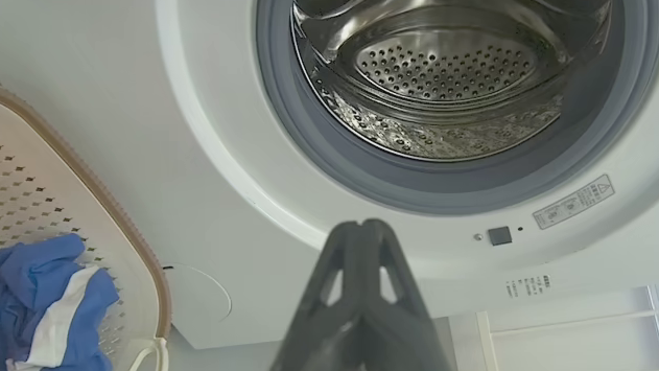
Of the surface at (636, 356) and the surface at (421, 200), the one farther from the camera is the surface at (636, 356).
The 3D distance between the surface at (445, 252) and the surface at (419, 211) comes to 2.4 inches.
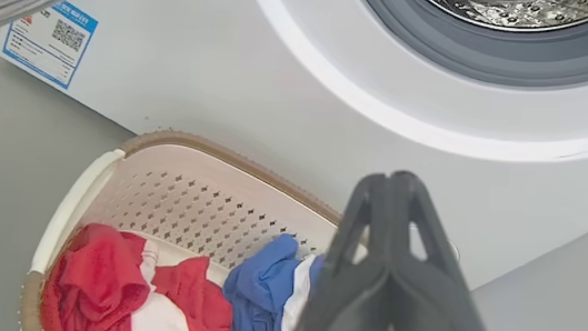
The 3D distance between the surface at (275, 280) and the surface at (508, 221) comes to 10.4 inches.
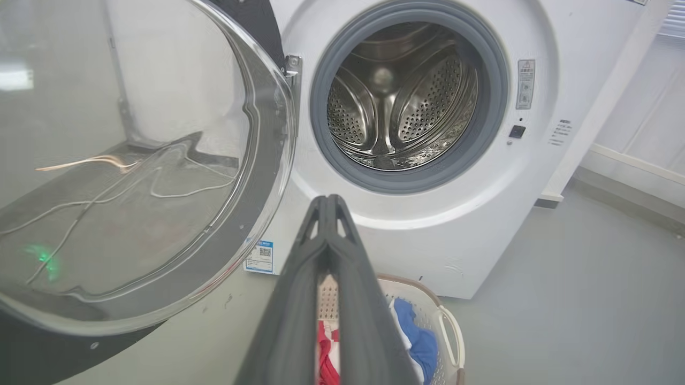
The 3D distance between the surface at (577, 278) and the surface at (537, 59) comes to 33.0 inches.
